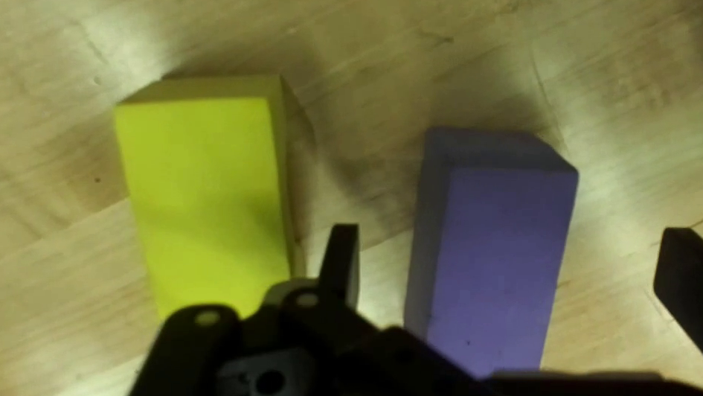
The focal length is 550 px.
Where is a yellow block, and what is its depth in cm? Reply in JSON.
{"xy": [198, 125], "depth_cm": 13.0}
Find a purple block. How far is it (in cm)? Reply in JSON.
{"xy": [496, 179], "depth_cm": 14.6}
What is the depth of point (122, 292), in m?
0.18
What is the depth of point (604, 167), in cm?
19.0
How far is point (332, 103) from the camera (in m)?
0.17
